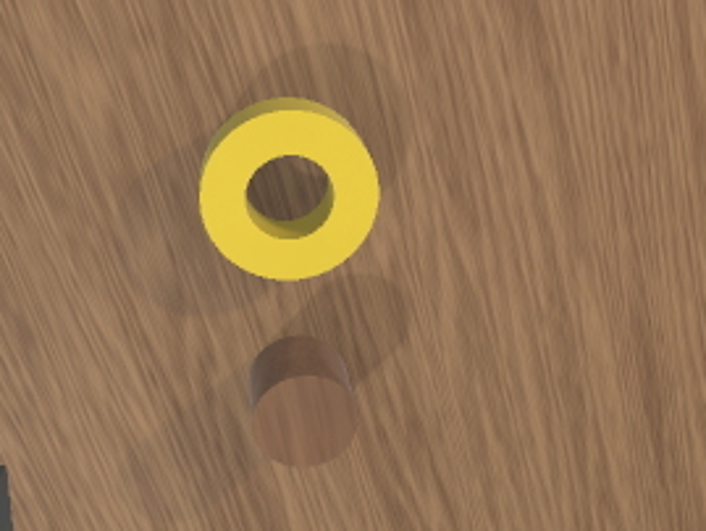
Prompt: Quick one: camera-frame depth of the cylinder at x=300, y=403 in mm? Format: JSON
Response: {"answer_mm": 345}

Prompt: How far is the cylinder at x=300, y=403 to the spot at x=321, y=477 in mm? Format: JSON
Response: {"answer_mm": 66}

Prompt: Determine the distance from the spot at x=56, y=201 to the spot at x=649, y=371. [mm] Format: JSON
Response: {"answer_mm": 253}

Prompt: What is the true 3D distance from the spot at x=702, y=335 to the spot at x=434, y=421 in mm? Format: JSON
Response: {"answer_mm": 117}

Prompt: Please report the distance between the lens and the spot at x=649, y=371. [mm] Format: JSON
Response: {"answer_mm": 400}

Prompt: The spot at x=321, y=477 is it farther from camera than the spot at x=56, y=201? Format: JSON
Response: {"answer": true}

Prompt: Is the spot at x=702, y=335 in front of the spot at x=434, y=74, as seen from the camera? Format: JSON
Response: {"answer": false}

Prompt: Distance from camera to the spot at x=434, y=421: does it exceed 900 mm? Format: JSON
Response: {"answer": false}

